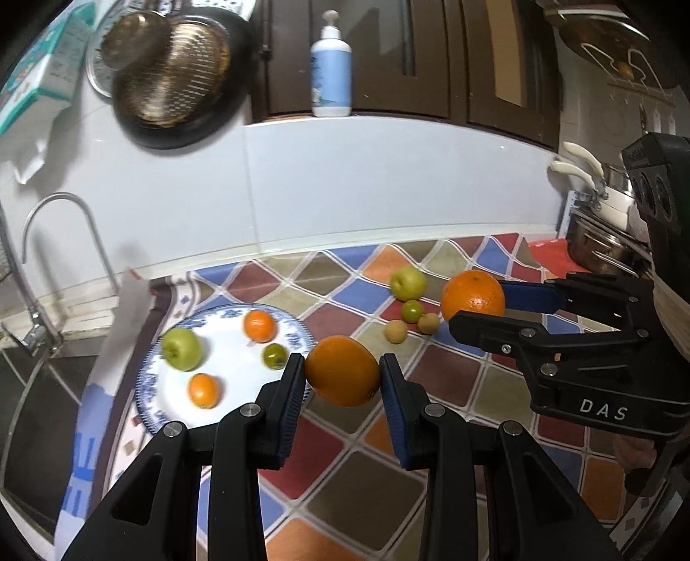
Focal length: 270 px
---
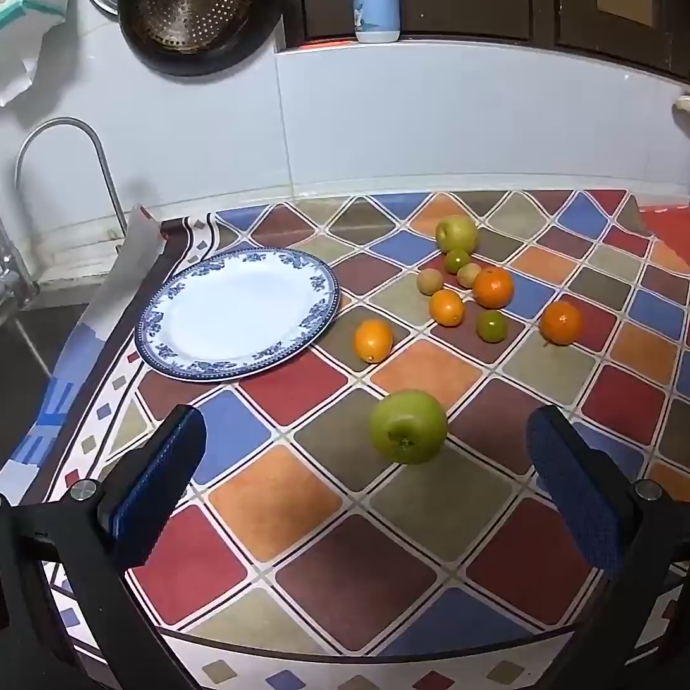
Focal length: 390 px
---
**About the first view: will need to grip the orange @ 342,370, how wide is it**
3.4cm

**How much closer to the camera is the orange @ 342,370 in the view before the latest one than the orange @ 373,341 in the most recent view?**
20.4cm

